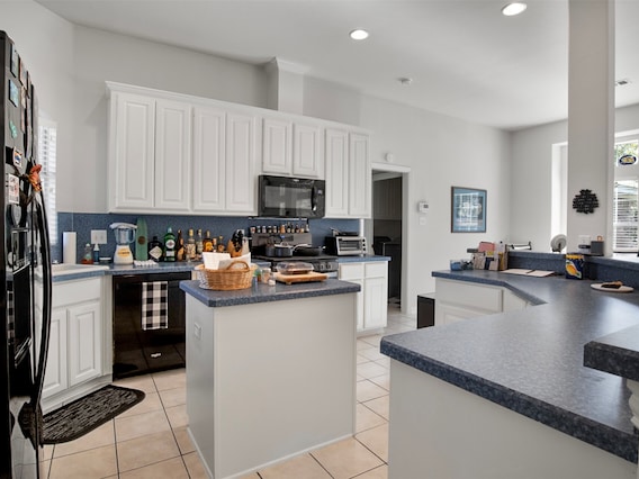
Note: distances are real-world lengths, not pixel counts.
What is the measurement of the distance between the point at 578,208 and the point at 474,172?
160 inches

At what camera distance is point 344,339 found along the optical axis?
2226mm

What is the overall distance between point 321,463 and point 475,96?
5023 mm

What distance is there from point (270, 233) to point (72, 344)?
2187mm

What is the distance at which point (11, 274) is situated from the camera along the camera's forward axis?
1040mm

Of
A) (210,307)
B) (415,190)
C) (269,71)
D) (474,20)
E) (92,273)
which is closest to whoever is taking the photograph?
(210,307)

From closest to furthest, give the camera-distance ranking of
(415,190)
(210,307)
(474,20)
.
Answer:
1. (210,307)
2. (474,20)
3. (415,190)

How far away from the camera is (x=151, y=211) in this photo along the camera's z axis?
139 inches

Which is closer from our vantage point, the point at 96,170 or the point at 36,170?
the point at 36,170

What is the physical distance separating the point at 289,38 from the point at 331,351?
307 cm

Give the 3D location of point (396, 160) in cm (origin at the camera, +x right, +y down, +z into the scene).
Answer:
(111, -114, 560)

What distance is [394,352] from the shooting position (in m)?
1.09

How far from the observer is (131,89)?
3372 mm

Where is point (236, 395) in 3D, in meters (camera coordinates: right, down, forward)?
(-0.41, 0.77, 1.92)

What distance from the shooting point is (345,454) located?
7.04 ft

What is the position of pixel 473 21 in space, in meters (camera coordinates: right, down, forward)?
(1.36, -1.93, 3.45)

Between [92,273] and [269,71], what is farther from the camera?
[269,71]

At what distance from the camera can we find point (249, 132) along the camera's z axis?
398cm

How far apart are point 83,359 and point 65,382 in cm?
19

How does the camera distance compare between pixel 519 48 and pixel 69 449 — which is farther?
pixel 519 48

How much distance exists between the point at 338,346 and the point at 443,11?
2.92 m

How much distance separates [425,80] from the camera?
15.7 feet

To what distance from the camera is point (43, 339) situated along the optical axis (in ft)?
4.54
